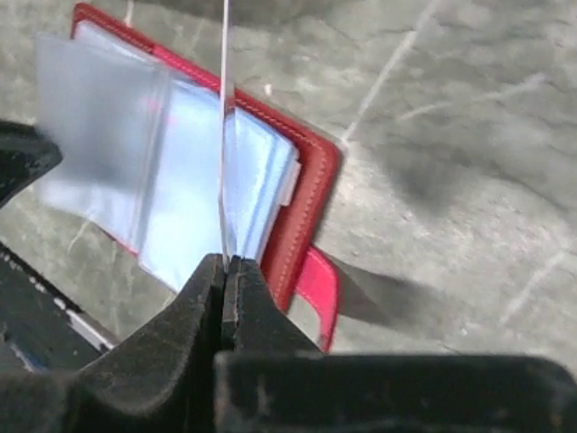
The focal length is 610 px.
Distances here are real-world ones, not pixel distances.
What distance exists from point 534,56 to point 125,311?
0.24 meters

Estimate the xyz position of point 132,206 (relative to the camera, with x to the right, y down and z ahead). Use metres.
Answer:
(-0.074, -0.005, 0.283)

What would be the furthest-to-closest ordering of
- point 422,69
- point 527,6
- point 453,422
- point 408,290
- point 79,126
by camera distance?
point 79,126 > point 408,290 > point 422,69 > point 527,6 > point 453,422

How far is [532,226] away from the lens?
180 millimetres

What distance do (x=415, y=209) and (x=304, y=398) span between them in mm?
175

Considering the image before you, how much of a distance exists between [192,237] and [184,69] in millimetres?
71

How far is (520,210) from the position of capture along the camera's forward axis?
18.1cm

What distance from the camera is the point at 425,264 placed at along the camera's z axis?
0.672 ft

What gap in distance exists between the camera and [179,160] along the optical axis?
25.3 centimetres

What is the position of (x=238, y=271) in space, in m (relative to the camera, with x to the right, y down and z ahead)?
(-0.011, 0.012, 0.131)

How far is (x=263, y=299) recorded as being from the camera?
0.11 m

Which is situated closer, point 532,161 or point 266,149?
point 532,161

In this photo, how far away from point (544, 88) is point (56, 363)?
331 mm

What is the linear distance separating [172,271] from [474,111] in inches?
5.97

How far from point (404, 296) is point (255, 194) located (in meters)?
0.07

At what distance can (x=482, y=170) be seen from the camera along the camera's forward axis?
0.18 m

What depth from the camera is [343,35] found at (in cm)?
20.2

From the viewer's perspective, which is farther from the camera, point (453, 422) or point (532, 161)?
point (532, 161)

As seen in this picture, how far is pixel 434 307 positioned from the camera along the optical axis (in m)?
0.21

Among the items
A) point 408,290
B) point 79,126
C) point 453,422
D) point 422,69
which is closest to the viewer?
point 453,422

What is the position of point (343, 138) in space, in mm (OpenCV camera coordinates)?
(19, -27, 212)

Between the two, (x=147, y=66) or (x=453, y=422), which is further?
(x=147, y=66)

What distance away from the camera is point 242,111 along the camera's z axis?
0.759 ft
